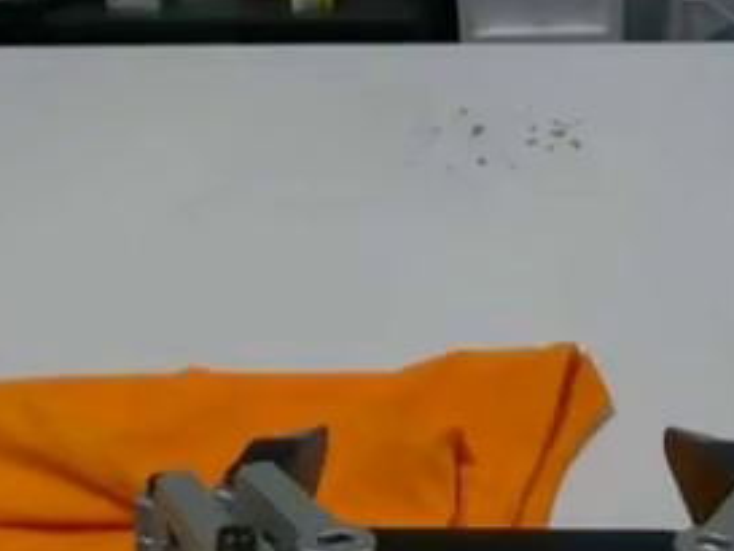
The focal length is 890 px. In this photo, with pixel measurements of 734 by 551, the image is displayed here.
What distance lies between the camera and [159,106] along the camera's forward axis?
27.78 inches

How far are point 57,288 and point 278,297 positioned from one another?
0.130 meters

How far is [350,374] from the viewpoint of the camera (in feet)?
1.398

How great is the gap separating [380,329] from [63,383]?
0.508ft

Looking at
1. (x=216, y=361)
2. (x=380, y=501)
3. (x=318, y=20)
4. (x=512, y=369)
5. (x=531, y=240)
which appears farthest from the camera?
(x=318, y=20)

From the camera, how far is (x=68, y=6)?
1.952 meters

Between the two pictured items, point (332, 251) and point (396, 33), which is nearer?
point (332, 251)

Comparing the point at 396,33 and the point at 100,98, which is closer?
the point at 100,98

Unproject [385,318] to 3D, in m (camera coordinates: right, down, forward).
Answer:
(0.011, 0.022, 0.463)

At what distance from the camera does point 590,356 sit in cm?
41.9

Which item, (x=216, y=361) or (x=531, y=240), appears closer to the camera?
(x=216, y=361)

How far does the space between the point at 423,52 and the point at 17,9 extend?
4.962 feet

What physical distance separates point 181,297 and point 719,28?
55.42 inches

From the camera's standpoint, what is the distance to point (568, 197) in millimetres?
527

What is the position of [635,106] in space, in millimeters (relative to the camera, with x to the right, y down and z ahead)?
(191, -120, 610)

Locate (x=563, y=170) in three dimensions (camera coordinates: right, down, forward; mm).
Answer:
(125, -67, 554)

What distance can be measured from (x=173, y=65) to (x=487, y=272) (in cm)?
40.6

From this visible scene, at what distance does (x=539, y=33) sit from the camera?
5.179 feet

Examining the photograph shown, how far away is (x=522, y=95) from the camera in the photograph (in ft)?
2.111

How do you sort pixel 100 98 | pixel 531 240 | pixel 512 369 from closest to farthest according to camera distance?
1. pixel 512 369
2. pixel 531 240
3. pixel 100 98

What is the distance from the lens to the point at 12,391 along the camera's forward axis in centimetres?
44.7

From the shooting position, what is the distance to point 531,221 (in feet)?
1.688

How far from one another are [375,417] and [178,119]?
14.32 inches
